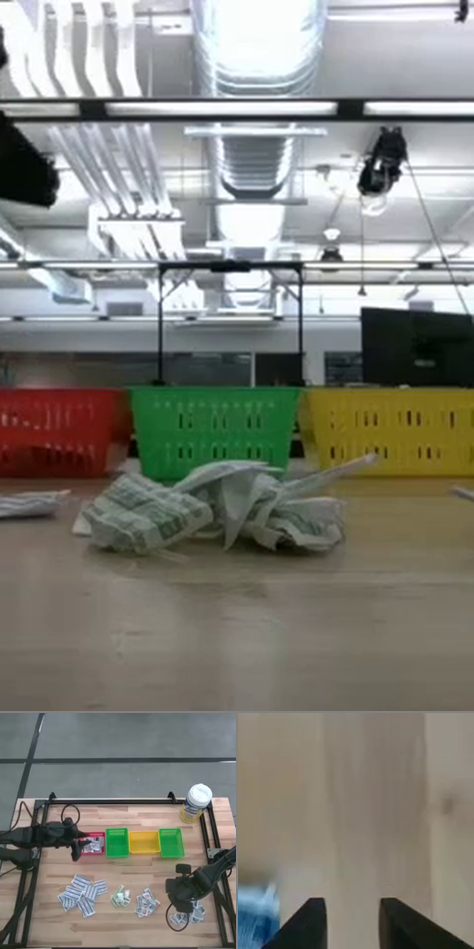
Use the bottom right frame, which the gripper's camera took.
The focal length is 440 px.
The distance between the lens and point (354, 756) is 19.1 centimeters.
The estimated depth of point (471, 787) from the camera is 20.1 centimeters.
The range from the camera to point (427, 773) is 19.7 centimeters.
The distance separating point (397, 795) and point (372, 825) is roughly 1.7 centimeters.
